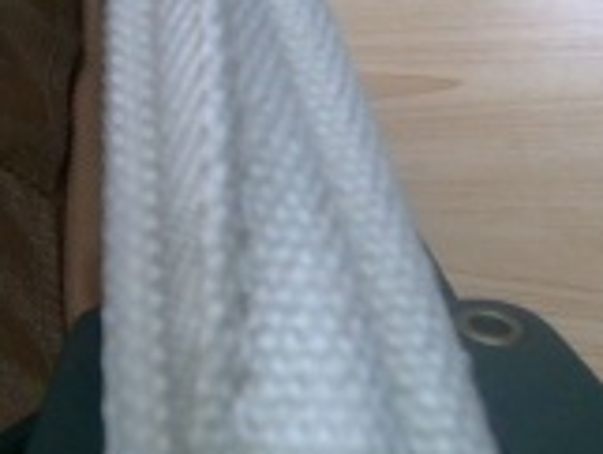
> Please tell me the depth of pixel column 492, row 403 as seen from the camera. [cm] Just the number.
7
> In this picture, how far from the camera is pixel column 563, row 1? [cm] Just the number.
24
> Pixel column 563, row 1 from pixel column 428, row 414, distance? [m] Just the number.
0.20
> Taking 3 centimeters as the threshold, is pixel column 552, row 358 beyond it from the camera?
Yes.
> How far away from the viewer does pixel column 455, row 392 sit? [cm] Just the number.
7
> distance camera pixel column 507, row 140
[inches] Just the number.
8
